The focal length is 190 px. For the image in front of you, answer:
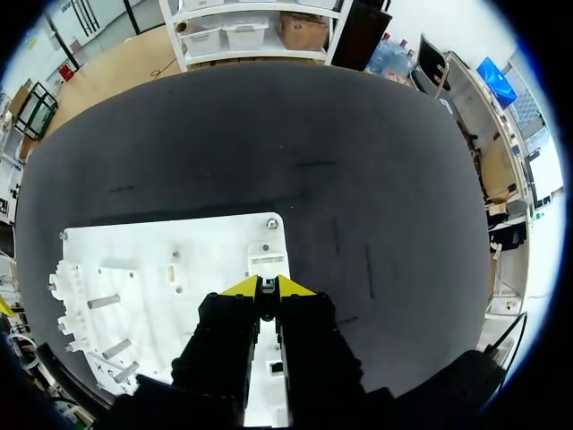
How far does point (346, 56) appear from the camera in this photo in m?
1.018

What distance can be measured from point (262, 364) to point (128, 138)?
28.7cm

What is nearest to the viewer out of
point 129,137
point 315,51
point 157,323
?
point 157,323

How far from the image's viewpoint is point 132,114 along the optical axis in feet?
0.585

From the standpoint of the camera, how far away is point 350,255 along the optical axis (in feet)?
0.536

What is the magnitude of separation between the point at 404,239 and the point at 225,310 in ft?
0.627

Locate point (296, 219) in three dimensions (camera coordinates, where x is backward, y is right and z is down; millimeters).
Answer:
(-167, 18, 8)

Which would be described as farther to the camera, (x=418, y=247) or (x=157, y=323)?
(x=418, y=247)

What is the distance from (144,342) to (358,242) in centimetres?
23.6

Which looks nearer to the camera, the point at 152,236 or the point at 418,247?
the point at 152,236

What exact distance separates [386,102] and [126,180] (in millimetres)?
361

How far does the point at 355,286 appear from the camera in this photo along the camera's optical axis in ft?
0.516

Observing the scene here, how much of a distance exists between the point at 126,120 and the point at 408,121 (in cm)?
40.8

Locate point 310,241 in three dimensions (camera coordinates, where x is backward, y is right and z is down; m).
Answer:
(-0.163, 0.030, 0.028)

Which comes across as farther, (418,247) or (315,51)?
(315,51)

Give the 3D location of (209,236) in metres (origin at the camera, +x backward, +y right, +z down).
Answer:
(-0.151, -0.056, 0.023)

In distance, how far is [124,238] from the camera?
0.142 meters

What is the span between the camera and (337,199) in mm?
174

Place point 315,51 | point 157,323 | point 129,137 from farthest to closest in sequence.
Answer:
point 315,51 > point 129,137 > point 157,323

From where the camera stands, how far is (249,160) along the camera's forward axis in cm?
17.5

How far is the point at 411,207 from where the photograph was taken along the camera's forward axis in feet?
0.595

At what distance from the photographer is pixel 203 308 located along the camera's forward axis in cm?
6.9

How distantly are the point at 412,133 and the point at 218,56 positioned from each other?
1325 millimetres
